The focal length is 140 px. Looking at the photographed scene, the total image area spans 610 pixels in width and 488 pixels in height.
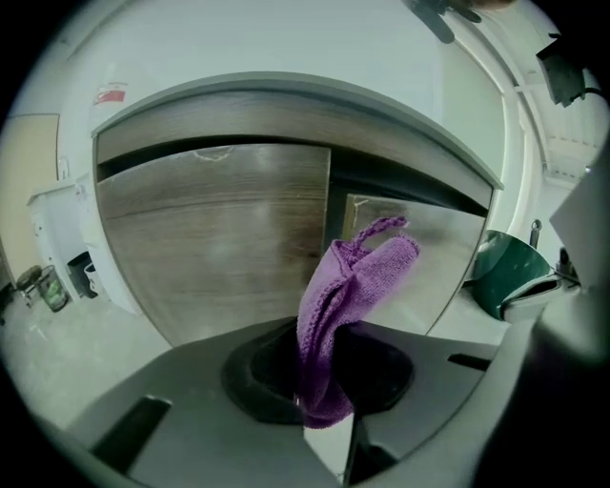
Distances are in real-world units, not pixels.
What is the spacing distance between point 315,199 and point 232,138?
0.374 feet

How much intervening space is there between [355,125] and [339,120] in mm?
18

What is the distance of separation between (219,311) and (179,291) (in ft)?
0.251

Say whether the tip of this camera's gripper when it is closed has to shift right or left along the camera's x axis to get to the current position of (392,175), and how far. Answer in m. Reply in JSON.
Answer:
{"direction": "right", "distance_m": 0.098}

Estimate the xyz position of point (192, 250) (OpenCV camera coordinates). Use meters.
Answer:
(-0.157, 0.007, 0.163)

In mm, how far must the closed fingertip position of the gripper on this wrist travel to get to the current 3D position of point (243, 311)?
168

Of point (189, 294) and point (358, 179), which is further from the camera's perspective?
point (189, 294)

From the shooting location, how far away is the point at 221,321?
0.728 ft

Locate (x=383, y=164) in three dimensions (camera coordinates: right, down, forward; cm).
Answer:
(9.1, -9.9, 15.1)

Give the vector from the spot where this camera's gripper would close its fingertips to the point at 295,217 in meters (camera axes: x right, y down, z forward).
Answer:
(-0.023, -0.085, 0.055)

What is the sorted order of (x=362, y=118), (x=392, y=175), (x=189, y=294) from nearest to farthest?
(x=362, y=118)
(x=392, y=175)
(x=189, y=294)

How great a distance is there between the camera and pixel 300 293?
212 mm

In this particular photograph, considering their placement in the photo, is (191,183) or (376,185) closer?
(191,183)

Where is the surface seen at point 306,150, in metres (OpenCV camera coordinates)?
(-0.003, -0.100, 0.136)

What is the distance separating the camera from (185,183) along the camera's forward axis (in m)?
0.129

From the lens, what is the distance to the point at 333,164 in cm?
15.2

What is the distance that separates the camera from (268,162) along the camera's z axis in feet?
0.447

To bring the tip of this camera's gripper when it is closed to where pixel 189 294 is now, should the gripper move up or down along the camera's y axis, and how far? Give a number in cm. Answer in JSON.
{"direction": "down", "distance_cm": 3.0}

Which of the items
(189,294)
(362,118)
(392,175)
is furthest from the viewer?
(189,294)

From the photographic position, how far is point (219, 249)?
0.168 m

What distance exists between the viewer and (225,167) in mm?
131

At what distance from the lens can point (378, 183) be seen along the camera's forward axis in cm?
16.7

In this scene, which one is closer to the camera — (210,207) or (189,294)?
(210,207)

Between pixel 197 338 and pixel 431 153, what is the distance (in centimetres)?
54.6

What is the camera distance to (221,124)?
111 millimetres

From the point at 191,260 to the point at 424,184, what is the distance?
13.67 inches

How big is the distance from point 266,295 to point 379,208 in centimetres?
19.3
